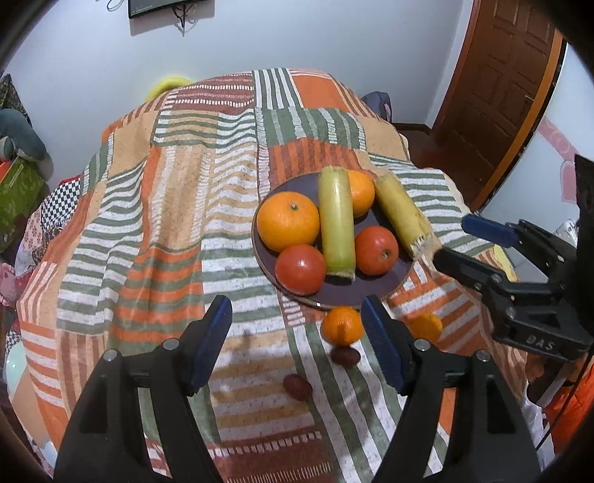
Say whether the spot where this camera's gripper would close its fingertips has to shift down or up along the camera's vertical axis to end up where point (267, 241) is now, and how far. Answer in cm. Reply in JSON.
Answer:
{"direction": "up", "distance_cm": 3.3}

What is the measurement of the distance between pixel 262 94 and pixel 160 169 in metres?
0.29

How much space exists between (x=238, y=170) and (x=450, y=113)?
2116mm

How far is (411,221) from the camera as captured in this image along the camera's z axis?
0.23 metres

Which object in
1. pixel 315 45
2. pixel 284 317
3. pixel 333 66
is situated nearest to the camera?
pixel 284 317

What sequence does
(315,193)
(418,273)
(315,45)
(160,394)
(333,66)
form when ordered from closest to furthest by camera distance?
1. (160,394)
2. (418,273)
3. (315,193)
4. (315,45)
5. (333,66)

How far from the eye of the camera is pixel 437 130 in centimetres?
167.0

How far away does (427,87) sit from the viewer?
1399 mm

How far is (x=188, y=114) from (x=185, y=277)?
31.3 cm

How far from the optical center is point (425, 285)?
0.23 m

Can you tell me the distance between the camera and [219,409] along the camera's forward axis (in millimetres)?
151

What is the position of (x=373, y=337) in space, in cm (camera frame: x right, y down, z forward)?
(3.4, 4.4, 9.2)

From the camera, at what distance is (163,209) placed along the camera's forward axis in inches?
9.71

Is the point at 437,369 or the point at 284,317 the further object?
the point at 284,317

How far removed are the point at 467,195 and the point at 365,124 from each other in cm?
146.2

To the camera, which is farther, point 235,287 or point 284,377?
point 235,287

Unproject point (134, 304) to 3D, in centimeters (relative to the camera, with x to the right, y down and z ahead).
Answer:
(-17.3, 6.8, 18.8)

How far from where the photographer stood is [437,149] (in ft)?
5.50

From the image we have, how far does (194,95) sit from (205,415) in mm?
536

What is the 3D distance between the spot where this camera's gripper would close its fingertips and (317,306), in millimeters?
95

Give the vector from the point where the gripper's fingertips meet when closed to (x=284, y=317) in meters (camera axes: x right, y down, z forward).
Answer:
(-0.013, 0.040, 0.079)

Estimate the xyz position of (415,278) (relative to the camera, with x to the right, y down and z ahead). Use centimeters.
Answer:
(13.5, 4.5, 23.6)

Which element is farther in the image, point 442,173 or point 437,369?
point 442,173

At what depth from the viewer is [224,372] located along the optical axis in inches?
6.82

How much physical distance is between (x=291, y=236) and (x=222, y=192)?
0.407ft

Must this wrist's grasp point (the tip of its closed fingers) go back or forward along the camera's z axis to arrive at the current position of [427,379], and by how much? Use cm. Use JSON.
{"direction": "back", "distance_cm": 7.6}

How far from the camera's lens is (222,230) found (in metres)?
0.25
